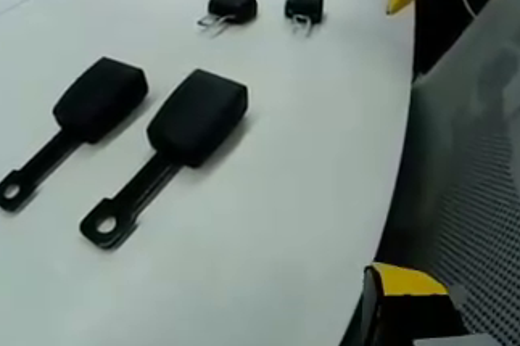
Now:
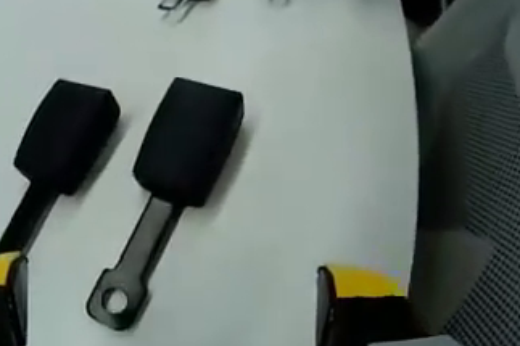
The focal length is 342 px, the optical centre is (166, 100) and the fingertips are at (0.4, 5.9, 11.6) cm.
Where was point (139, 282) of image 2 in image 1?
[129, 214]
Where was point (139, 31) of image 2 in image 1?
[176, 40]
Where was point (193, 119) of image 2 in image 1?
[204, 100]
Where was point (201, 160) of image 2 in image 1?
[204, 132]
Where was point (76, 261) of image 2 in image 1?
[82, 192]
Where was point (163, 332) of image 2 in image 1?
[139, 257]
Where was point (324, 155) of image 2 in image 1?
[312, 150]
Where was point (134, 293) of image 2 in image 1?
[123, 221]
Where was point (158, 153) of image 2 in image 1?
[169, 120]
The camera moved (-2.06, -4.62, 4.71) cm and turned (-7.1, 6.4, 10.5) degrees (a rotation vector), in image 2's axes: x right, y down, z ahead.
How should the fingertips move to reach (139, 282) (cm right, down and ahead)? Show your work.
In image 1: (129, 214)
Lens distortion: too large to triangulate
Depth: about 16.4 cm
Right of the camera: about -1.5 cm
Down from the camera: about 9.8 cm
Offset = (right, down, depth) - fingertips = (-1.5, 9.8, 16.4) - (0.4, 5.9, 11.6) = (-1.9, 3.9, 4.8) cm
Is that point where the fingertips would close? no
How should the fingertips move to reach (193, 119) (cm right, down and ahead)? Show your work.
In image 1: (204, 100)
Lens distortion: small
Corrected for the turn = (204, 100) rotated by (7.1, -6.4, -10.5) degrees = (161, 54)
Disparity in y = 54 - 119 = -65 px
Pixels from centre = 54 - 100 = -46 px
Depth = (focal length * move down - pixels from centre * move ahead) / disparity = (342 * (-4.62) - (-46) * 4.71) / (-65) = (-1580.04 - (-216.66)) / (-65) = -1363.38 / (-65) = 21.0 cm
Right of the camera = (x - centre x) * depth / focal length = (193 - 166) * 21.0 / 342 = 1.7 cm
Down from the camera = (y - centre y) * depth / focal length = (119 - 100) * 21.0 / 342 = 1.2 cm
Offset = (right, down, depth) - fingertips = (1.7, 1.2, 21.0) - (0.4, 5.9, 11.6) = (1.3, -4.7, 9.4) cm
Is that point where the fingertips would close? no
